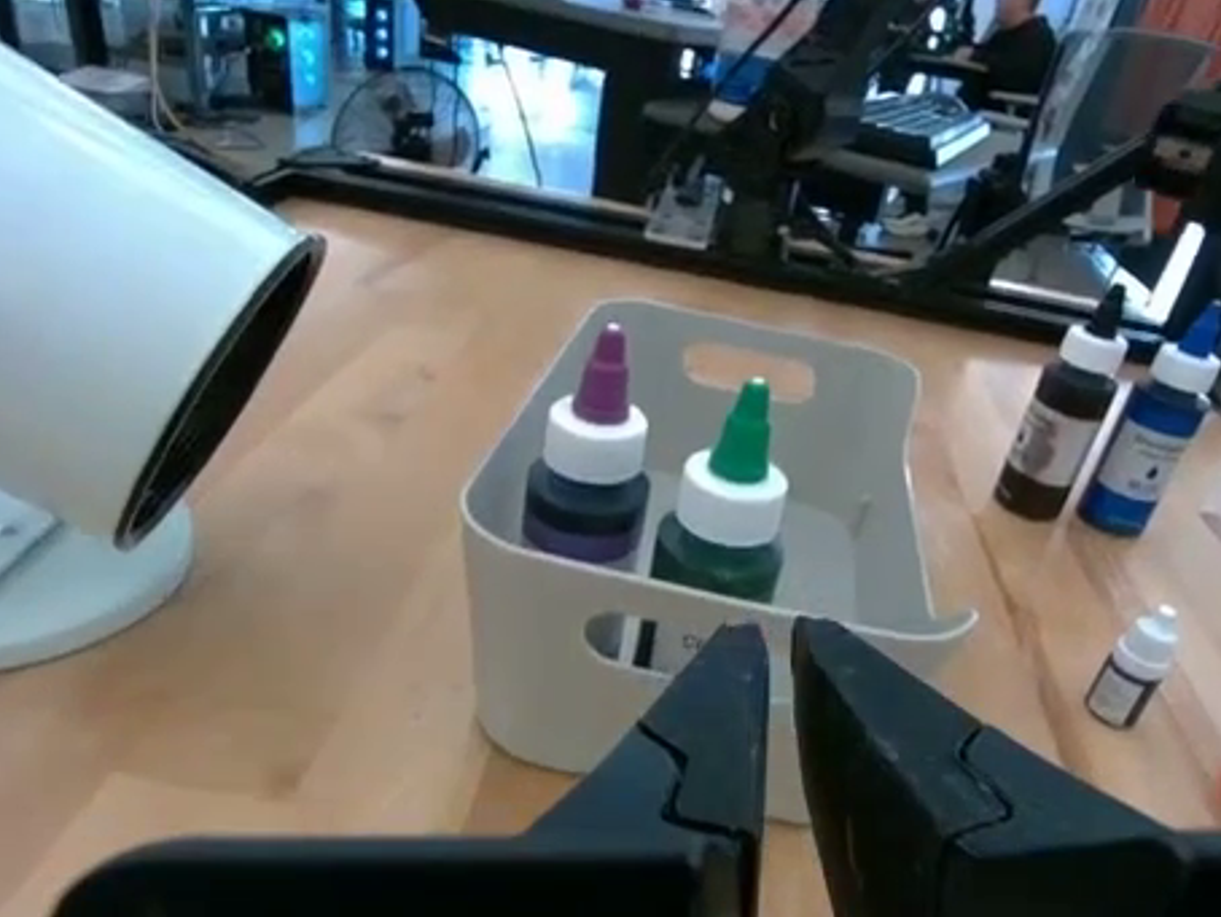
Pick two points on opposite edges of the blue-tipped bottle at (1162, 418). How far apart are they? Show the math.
Physical size ≈ 3.4 cm
Edges: (1127, 399), (1193, 435)
Apparent size = √((1193 - 1127)² + (435 - 399)²) = 75 px
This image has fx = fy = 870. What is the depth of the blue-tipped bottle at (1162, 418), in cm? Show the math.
Depth = focal length × physical size / apparent size = 870 × 3.4 / 75 = 39.4 cm
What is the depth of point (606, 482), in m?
0.237
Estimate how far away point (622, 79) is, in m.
1.060
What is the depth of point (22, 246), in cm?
20.2
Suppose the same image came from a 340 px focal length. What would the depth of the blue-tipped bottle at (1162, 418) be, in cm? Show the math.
Depth = focal length × physical size / apparent size = 340 × 3.4 / 75 = 15.4 cm
